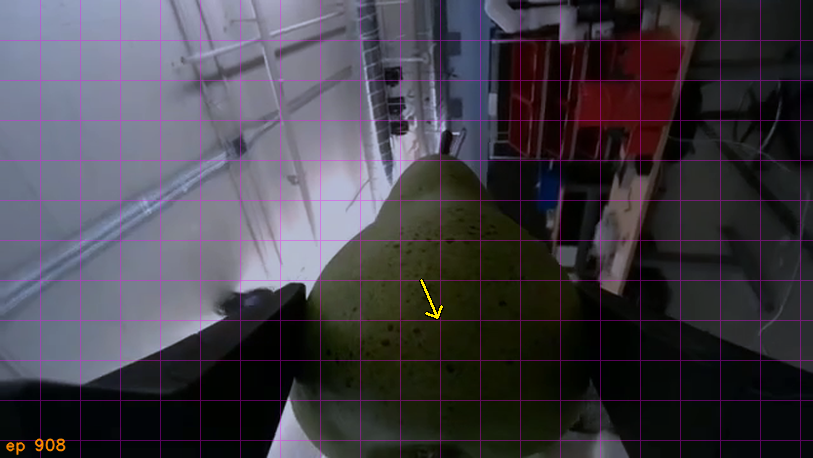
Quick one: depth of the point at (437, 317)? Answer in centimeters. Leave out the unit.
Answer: 8.1
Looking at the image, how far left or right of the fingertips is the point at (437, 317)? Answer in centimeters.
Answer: left: 0.4
